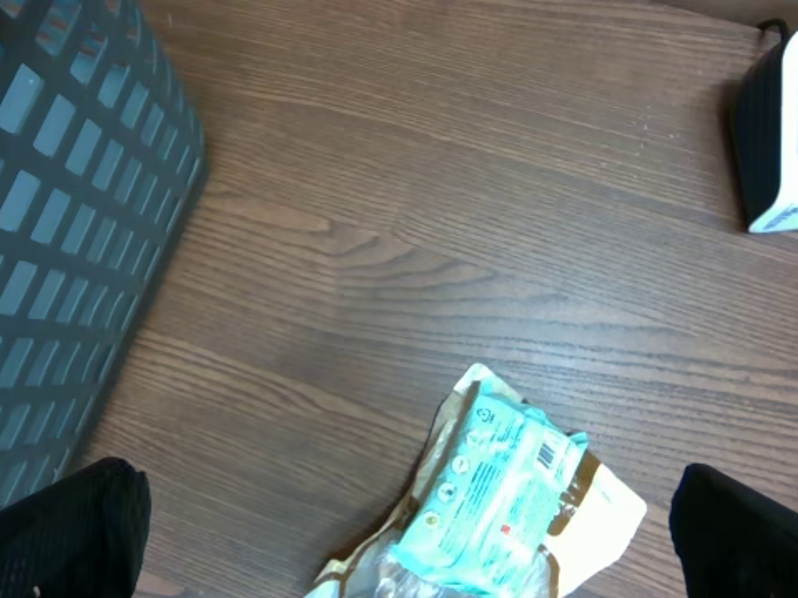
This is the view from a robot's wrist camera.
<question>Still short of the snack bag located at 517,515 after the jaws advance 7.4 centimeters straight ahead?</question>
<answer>yep</answer>
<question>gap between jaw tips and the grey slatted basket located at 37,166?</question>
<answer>22.7 centimeters</answer>
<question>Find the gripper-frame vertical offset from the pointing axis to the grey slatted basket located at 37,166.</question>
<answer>up by 2.2 centimeters</answer>
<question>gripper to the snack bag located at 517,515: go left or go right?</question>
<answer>right</answer>
